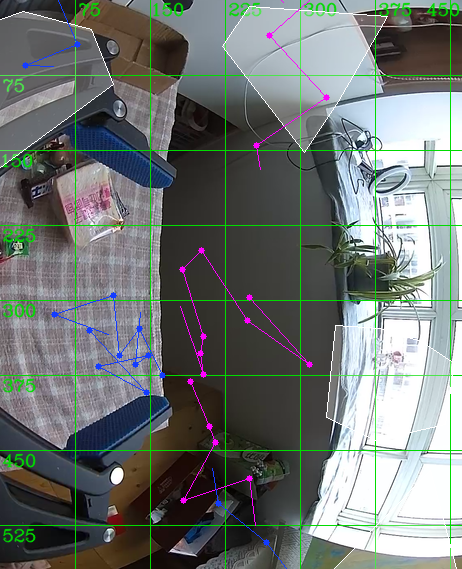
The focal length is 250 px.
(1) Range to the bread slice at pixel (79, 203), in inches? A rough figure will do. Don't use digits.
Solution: eleven inches
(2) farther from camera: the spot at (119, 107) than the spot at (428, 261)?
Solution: no
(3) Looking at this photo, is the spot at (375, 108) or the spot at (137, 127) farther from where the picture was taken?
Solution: the spot at (375, 108)
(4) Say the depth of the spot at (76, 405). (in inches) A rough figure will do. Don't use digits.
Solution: eleven inches
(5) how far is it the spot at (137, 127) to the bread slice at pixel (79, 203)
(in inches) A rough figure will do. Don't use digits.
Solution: eight inches
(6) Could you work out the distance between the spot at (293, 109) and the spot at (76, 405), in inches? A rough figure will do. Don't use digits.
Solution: thirty-seven inches
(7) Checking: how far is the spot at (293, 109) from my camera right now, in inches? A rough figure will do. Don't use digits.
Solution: twenty-six inches
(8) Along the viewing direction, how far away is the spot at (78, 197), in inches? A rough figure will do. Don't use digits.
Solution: ten inches
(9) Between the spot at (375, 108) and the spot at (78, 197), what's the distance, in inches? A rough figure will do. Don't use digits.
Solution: thirty-three inches
